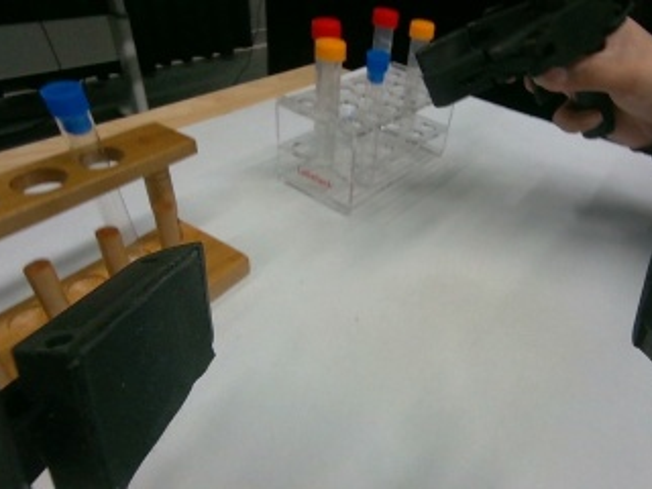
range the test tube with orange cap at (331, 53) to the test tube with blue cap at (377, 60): 33 millimeters
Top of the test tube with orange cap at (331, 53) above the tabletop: 121 millimeters
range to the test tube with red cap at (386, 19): 377 millimeters
